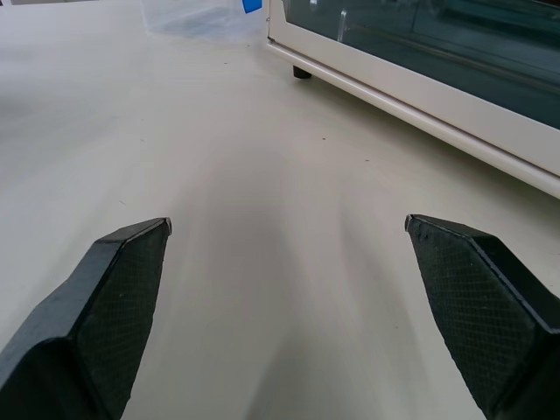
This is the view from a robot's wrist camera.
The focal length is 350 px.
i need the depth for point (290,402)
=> 10.9 centimeters, roughly.
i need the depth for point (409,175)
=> 20.4 centimeters, roughly.
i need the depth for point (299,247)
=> 16.0 centimeters, roughly.
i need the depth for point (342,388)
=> 11.1 centimeters, roughly.
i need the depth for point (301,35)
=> 23.6 centimeters, roughly.
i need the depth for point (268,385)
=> 11.2 centimeters, roughly.
